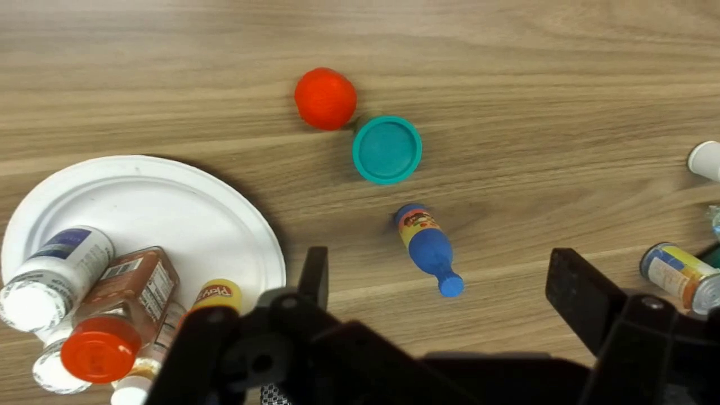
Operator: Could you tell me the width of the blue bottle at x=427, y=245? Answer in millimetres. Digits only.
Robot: 32
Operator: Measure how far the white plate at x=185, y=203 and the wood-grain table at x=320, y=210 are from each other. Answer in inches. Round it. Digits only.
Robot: 4
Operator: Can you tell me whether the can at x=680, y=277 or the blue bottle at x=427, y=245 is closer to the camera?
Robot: blue bottle
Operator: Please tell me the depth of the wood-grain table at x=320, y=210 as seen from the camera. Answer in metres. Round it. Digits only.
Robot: 0.37
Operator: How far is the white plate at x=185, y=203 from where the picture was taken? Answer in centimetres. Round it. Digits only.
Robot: 34
